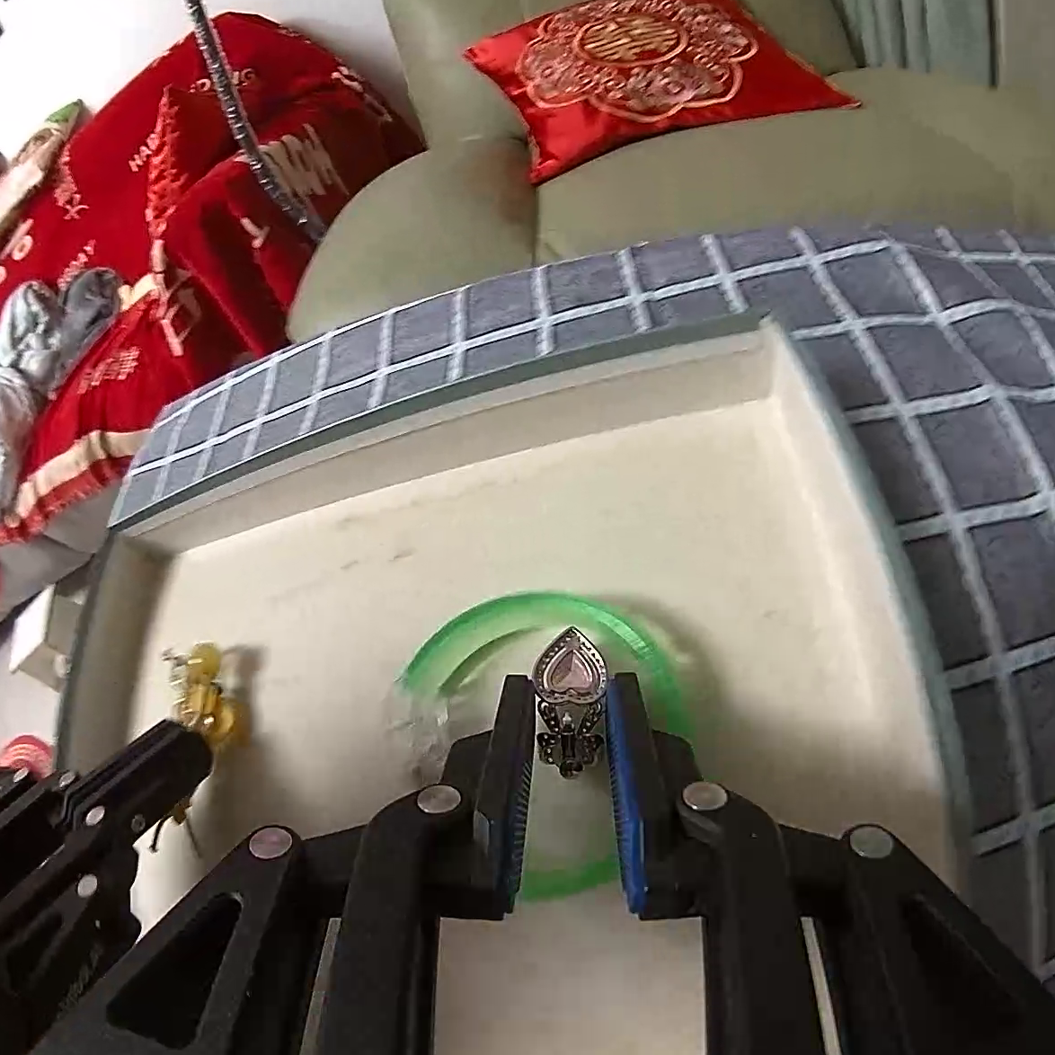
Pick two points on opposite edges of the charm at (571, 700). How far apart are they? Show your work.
Physical size ≈ 3.6 cm
Endpoints: (567, 629), (576, 775)
Size in pixels = √((576 − 567)² + (775 − 629)²) = 146 px
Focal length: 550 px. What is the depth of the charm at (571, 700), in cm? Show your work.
Distance = focal length × physical size / size in pixels = 550 × 3.6 / 146 = 13.6 cm
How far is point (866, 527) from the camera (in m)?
0.108
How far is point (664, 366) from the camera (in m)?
0.151
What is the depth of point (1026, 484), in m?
0.125
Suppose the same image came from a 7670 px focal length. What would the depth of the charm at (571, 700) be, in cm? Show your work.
Distance = focal length × physical size / size in pixels = 7670 × 3.6 / 146 = 189.1 cm
